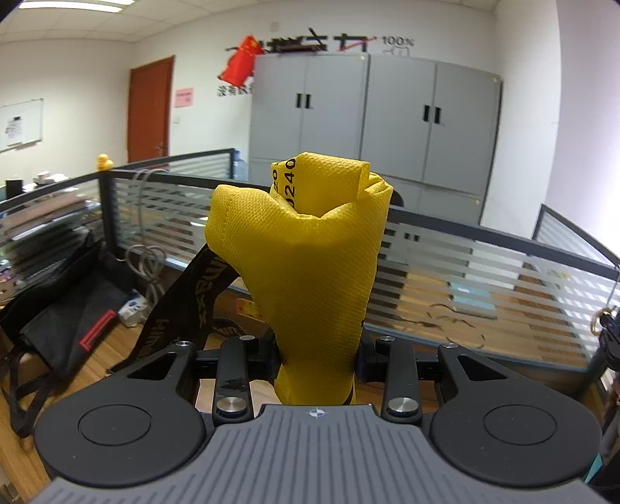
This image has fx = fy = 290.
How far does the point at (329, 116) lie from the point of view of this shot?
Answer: Approximately 202.0 cm.
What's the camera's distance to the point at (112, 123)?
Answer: Approximately 307.6 cm.
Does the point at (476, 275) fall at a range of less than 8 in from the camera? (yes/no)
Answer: No.
